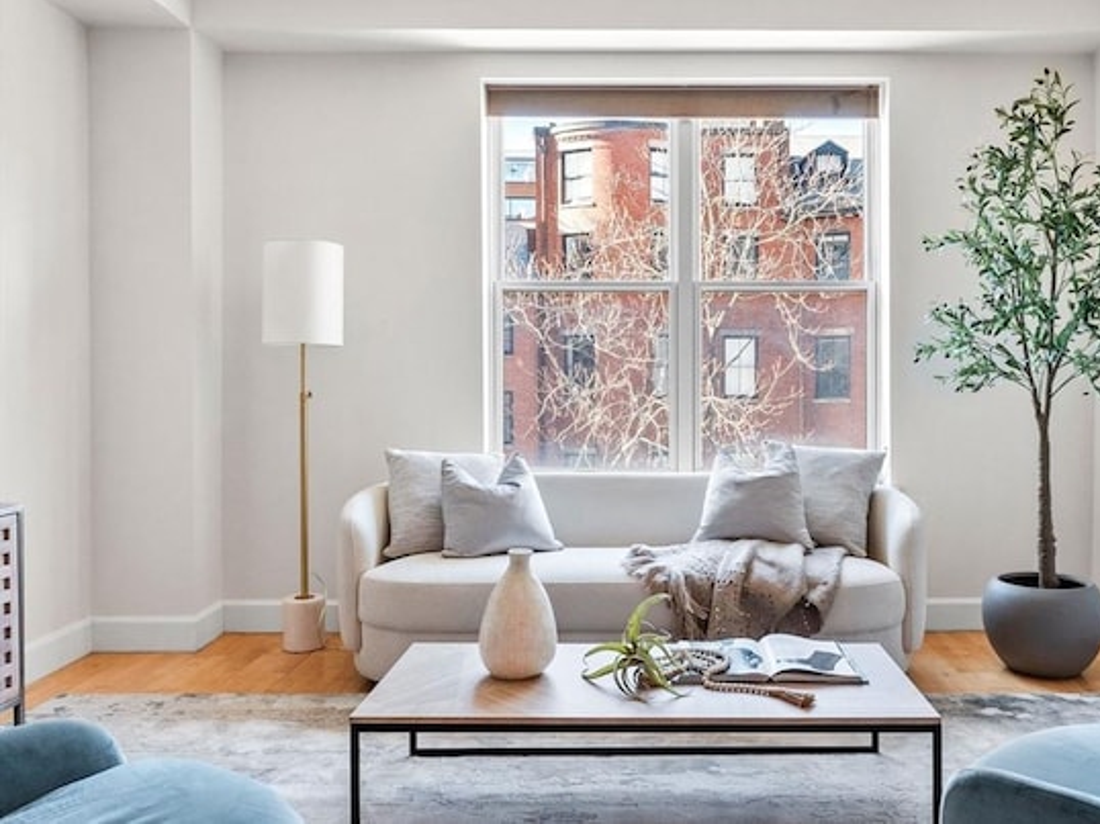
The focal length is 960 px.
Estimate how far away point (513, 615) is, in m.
2.54
